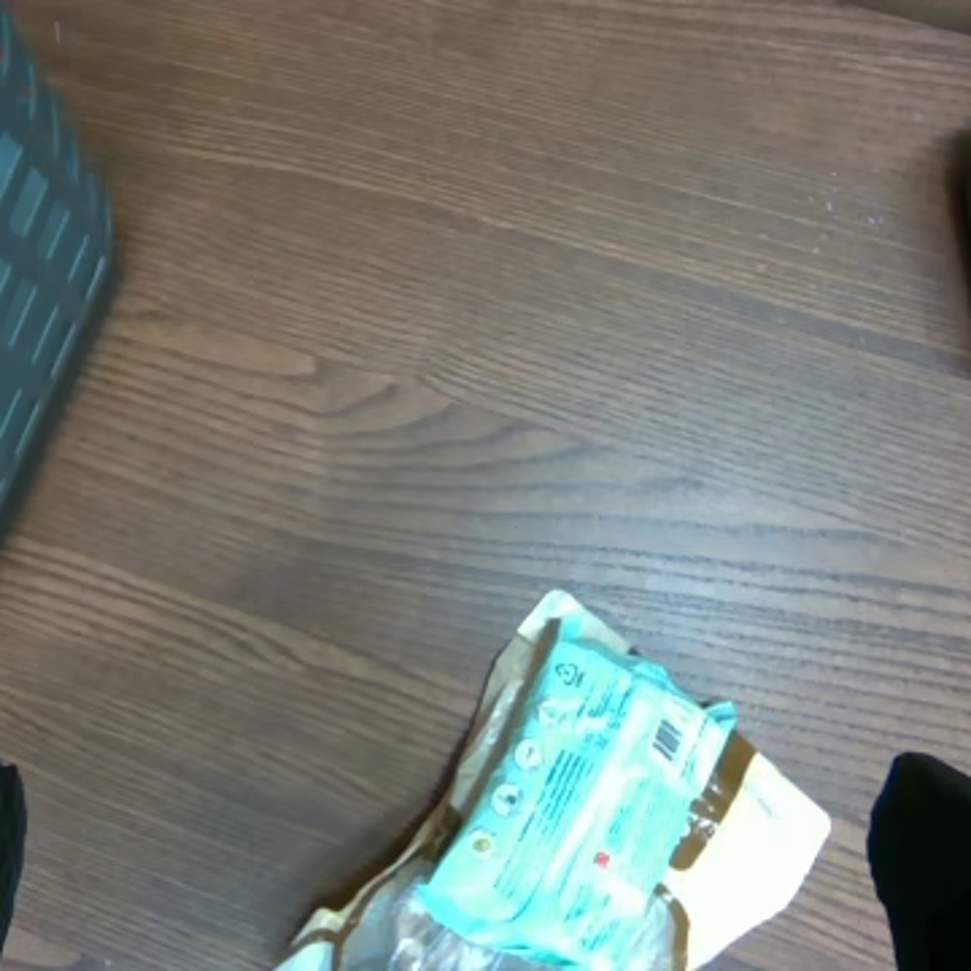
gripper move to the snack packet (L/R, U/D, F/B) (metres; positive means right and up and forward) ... 0.073, -0.193, 0.169
